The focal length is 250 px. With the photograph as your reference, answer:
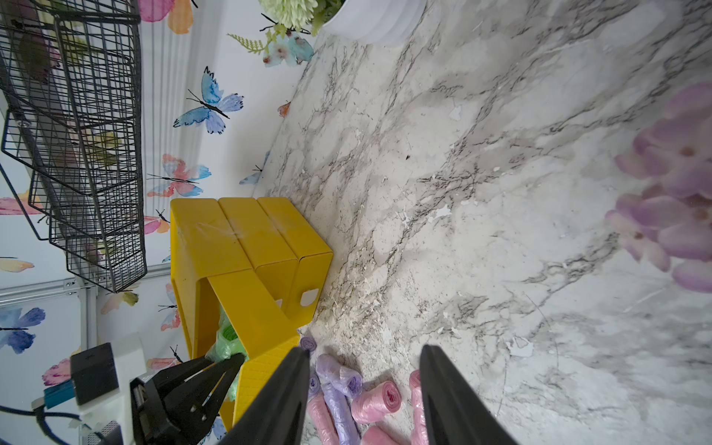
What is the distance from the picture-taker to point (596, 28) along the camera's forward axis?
199 millimetres

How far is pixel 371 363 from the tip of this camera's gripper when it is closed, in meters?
0.373

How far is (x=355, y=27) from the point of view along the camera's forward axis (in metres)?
0.276

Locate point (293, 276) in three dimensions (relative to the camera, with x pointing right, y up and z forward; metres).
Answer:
(-0.111, -0.090, 0.431)

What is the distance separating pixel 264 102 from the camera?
535 mm

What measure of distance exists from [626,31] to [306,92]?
18.00 inches

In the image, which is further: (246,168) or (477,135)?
(246,168)

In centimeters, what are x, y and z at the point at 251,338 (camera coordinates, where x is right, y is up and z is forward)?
(-11.7, -12.0, 27.4)

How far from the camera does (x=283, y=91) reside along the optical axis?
1.752ft

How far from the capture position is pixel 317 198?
1.661 ft

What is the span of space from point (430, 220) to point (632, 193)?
17.6 cm

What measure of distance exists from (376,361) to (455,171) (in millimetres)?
308

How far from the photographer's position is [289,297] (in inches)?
17.81

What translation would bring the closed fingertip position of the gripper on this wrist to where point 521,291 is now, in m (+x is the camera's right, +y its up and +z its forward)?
(0.165, -0.016, 0.157)

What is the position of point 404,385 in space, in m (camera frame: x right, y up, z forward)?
(0.070, -0.230, 0.373)

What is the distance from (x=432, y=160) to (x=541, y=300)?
180mm

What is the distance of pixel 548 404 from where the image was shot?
0.792 ft

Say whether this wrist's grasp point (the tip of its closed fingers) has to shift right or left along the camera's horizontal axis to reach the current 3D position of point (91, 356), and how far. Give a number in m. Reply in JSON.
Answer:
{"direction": "left", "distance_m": 0.226}

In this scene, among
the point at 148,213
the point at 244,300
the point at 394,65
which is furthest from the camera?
the point at 148,213

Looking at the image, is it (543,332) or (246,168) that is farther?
(246,168)

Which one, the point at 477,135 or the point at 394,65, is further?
the point at 394,65

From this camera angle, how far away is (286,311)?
0.463 m

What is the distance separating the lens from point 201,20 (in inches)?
14.97

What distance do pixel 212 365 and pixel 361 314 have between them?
22.7cm

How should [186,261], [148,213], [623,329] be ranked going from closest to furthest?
[623,329]
[186,261]
[148,213]

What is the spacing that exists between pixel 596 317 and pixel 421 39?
330 millimetres

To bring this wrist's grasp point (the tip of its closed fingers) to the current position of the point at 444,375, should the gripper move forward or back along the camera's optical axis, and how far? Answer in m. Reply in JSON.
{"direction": "back", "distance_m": 0.019}
